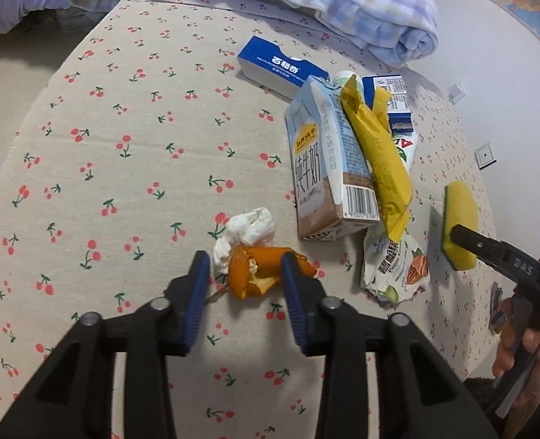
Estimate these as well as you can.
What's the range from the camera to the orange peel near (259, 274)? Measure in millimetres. roughly 125 millimetres
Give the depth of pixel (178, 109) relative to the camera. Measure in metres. roughly 0.162 metres
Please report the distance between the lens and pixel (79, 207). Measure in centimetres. roughly 11.5 centimetres
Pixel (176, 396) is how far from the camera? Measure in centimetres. roughly 10.7 centimetres
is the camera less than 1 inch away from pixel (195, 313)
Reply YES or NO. NO
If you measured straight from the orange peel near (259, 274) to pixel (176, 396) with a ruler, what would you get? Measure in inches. roughly 3.7 inches
